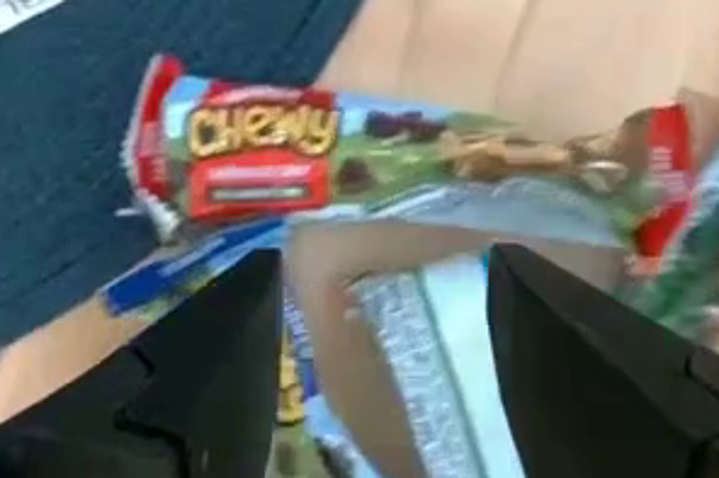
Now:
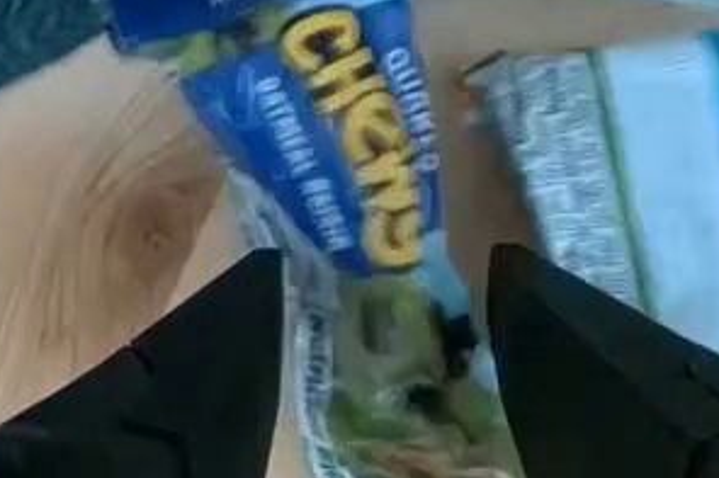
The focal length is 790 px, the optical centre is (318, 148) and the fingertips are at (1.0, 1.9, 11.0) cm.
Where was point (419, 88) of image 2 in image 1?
[294, 309]
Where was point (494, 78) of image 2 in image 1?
[362, 289]
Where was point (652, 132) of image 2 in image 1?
[456, 318]
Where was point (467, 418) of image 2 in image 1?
out of view
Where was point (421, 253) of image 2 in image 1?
[304, 412]
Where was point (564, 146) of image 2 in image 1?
[406, 331]
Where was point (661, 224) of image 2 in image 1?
[469, 375]
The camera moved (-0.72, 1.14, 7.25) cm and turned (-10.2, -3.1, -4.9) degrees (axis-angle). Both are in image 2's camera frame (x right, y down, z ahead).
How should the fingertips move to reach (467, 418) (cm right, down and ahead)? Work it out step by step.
Same point in image 1: out of view, so can't triangulate
Estimated depth ≈ 10.2 cm
Right of the camera = (x - centre x) × depth / focal length = (467 - 318) × 10.2 / 790 = 1.9 cm
Down from the camera = (y - centre y) × depth / focal length = (418 - 148) × 10.2 / 790 = 3.5 cm
Offset = (right, down, depth) - fingertips = (1.9, 3.5, 10.2) - (1.0, 1.9, 11.0) = (0.9, 1.6, -0.8) cm
Between the fingers? maybe
